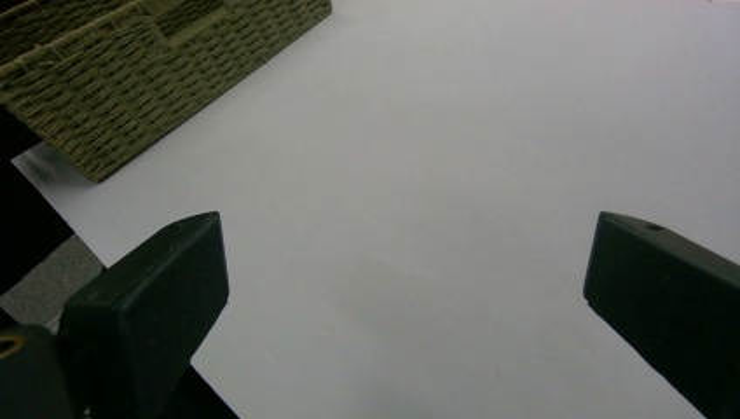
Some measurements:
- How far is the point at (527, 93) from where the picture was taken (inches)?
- 12.9 inches
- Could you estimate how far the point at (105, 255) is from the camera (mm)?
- 321 millimetres
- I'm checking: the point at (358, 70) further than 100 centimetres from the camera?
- No
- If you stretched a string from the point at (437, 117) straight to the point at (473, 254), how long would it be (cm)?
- 14.3 centimetres
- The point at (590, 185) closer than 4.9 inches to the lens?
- No
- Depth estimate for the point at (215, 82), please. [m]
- 0.442 metres
